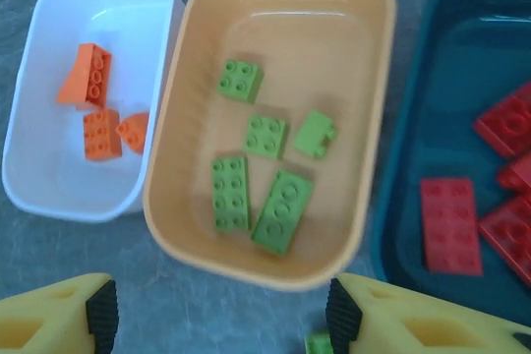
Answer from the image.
If I put my fingers on the left side of the small red studded plastic brick at (505,227), from the camera's view, are they between the small red studded plastic brick at (505,227) and the light green lego at (285,204)?
yes
Suppose the red lego at (448,212) stays put and the light green lego at (285,204) gets nudged toward it. Seen from the camera, does the light green lego at (285,204) slide right or left?
right
Suppose the red lego at (448,212) gets nudged to the left in the picture; would it end up more centred?
yes
